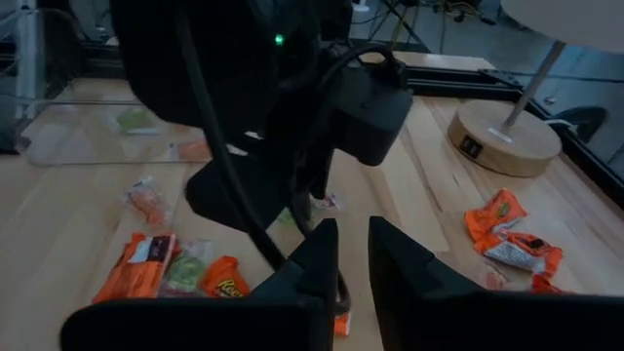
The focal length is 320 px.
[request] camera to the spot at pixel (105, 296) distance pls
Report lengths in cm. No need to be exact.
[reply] 23
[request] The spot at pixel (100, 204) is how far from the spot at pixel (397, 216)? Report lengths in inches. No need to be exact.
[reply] 12
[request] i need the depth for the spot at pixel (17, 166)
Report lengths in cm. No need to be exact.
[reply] 33
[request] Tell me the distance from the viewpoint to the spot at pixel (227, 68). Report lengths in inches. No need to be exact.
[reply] 5
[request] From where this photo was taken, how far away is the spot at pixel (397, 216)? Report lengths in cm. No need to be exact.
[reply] 34
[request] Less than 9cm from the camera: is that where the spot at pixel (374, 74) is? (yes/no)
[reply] No.
